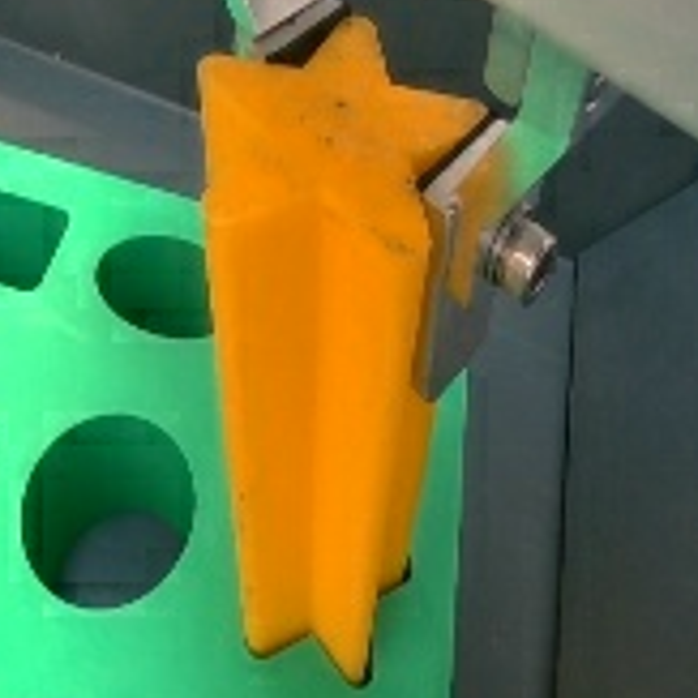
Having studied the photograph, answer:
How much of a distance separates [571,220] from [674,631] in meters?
0.19

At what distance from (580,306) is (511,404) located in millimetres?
65

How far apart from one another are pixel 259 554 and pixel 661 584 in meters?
0.16

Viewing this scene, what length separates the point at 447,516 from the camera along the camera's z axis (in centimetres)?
21.8

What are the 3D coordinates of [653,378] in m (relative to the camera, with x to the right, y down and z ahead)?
(0.132, 0.010, 0.291)

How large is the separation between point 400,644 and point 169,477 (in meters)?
0.09

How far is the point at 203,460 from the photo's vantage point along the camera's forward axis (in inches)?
8.23

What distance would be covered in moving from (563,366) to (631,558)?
9.7 centimetres

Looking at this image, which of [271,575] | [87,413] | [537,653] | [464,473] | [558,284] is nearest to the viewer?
[271,575]

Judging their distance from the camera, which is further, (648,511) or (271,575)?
(648,511)

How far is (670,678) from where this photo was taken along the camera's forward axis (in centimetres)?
21.7

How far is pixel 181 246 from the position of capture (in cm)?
25.8

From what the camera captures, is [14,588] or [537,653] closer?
[14,588]

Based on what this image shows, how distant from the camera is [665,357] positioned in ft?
0.96

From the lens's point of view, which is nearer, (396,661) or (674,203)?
(396,661)

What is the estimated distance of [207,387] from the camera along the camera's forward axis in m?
0.22

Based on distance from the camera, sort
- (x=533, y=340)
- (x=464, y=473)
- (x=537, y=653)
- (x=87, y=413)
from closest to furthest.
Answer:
(x=87, y=413)
(x=537, y=653)
(x=464, y=473)
(x=533, y=340)

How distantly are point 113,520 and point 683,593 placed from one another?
203 mm

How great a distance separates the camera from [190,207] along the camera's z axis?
0.27 metres

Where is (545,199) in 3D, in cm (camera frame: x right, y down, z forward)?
(10.5, -6.0, 36.3)

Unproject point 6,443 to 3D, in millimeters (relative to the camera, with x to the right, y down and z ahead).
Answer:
(-105, 22, 201)

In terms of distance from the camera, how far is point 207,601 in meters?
0.18

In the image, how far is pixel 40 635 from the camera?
0.17 meters
